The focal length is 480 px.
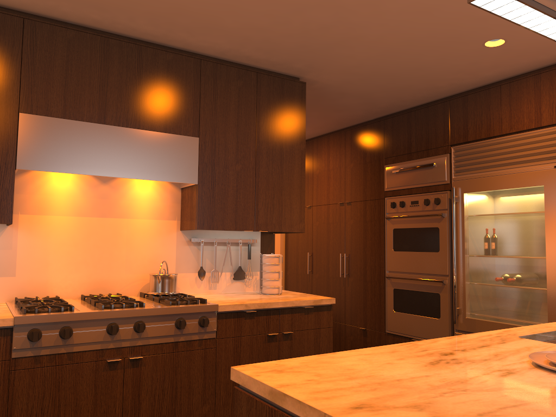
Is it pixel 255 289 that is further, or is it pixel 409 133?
pixel 409 133

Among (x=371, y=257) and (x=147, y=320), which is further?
(x=371, y=257)

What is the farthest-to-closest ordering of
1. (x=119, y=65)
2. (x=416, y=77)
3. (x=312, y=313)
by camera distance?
(x=416, y=77)
(x=312, y=313)
(x=119, y=65)

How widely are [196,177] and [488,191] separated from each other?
2277 millimetres

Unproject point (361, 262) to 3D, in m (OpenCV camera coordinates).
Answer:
(0.87, 0.56, 4.98)

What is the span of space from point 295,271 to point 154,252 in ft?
9.45

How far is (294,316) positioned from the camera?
10.4 feet

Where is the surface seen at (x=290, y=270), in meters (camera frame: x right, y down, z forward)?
(0.16, 0.78, 6.08)

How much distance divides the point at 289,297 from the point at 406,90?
2.03 m

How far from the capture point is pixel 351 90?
4076 millimetres

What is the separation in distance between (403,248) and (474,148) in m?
1.12

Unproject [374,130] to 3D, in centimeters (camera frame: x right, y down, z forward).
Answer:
(99, -80, 492)

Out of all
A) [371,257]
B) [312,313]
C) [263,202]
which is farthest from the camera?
[371,257]

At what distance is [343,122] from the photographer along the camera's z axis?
516 cm

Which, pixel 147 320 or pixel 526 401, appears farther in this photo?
pixel 147 320

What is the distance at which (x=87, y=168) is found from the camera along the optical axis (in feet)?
9.38

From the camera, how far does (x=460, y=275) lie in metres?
3.95

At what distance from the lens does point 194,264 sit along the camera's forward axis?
3.51 meters

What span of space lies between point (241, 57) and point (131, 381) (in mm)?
2216

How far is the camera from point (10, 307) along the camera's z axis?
104 inches

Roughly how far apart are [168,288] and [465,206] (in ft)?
8.07

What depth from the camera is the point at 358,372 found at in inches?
54.3

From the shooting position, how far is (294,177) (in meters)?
3.66
